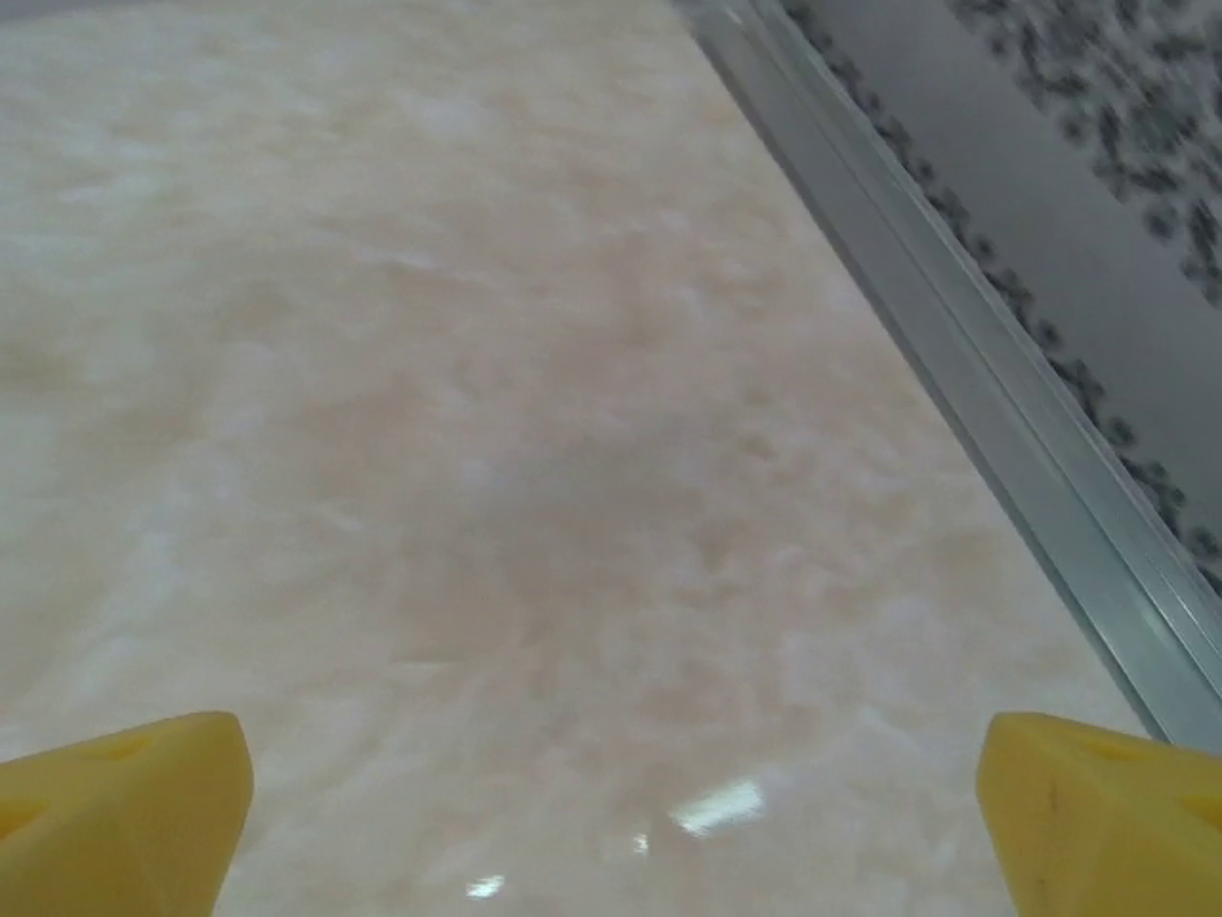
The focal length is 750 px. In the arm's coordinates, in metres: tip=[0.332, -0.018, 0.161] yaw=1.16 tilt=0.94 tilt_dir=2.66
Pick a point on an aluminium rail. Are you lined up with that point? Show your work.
Aluminium rail: pixel (993, 402)
Where the gripper would land if lowered vertically: (564, 817)
Offset right in the picture ≈ 0.176 m
Offset up in the picture ≈ 0.156 m
Picture right, in the arm's axes = (cos(yaw), sin(yaw)) = (cos(1.16), sin(1.16)) = (0.399, 0.917)
Picture up, in the arm's axes = (-sin(yaw), cos(yaw)) = (-0.917, 0.399)
Move = offset right * picture right + offset up * picture up = 0.176 * (0.399, 0.917) + 0.156 * (-0.917, 0.399) = (-0.073, 0.224) m
New position = tip + move = (0.332, -0.018) + (-0.073, 0.224) = (0.259, 0.206) m
Length of the move = sqrt((-0.073)^2 + 0.224^2) = 0.236 m
Lined up (within 0.02 m)? 0.236 >= 0.02, so no
